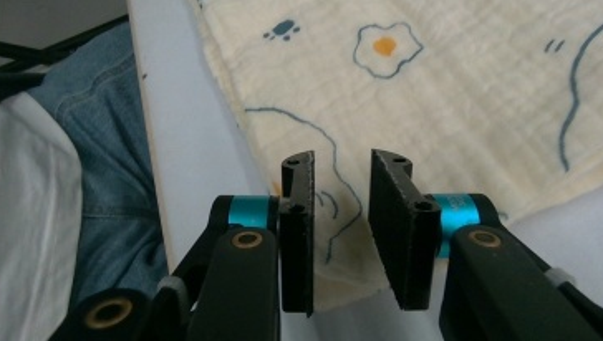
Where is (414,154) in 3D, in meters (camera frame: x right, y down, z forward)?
(0.039, -0.005, 0.122)

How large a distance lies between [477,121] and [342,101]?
49mm

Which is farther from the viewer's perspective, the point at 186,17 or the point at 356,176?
the point at 186,17

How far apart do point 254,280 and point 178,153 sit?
0.106m

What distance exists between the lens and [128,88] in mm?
311

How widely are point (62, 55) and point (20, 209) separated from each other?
52.35 inches

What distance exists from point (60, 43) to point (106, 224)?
4.479ft

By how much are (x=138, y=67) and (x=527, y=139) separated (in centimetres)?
18.1

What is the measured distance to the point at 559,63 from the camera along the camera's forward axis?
0.124m

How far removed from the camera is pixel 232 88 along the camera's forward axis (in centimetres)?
16.0

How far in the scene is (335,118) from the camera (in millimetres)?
138

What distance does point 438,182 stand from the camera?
0.377 ft

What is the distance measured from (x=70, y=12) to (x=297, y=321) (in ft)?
5.573

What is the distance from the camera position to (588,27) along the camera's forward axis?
0.420 ft

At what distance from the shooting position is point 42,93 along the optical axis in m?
0.320

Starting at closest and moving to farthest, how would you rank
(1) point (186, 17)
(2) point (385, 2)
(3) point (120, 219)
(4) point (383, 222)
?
1. (4) point (383, 222)
2. (2) point (385, 2)
3. (1) point (186, 17)
4. (3) point (120, 219)

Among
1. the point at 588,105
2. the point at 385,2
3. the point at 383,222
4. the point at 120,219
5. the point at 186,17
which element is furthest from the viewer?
the point at 120,219

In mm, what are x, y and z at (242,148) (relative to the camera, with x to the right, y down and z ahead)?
(-23, -9, 143)

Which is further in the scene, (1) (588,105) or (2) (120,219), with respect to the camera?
(2) (120,219)

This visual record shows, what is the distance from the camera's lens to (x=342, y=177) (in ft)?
0.409

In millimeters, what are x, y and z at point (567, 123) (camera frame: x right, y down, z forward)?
(85, -15, 113)

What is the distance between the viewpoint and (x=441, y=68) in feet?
0.447

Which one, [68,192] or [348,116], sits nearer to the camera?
[348,116]
